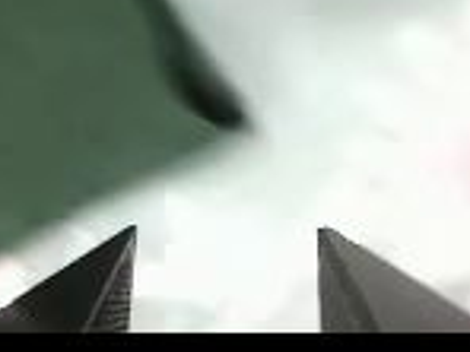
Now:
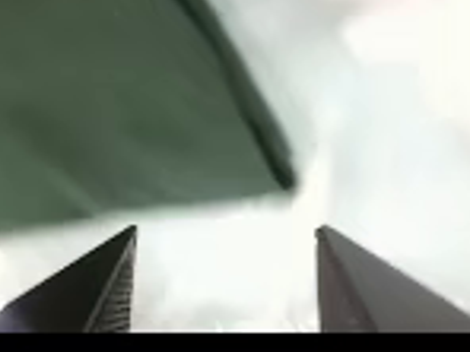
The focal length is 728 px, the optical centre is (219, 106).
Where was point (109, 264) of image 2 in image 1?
on the gripper
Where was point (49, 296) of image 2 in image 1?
on the gripper
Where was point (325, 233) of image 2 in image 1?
on the gripper
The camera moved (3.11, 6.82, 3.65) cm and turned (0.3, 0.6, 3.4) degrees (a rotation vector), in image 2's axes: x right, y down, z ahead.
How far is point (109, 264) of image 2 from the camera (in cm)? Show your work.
Match in image 1: it moves with the camera, so can't triangulate
Depth: about 16.4 cm
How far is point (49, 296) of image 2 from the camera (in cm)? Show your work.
Match in image 1: it moves with the camera, so can't triangulate
Depth: about 14.5 cm
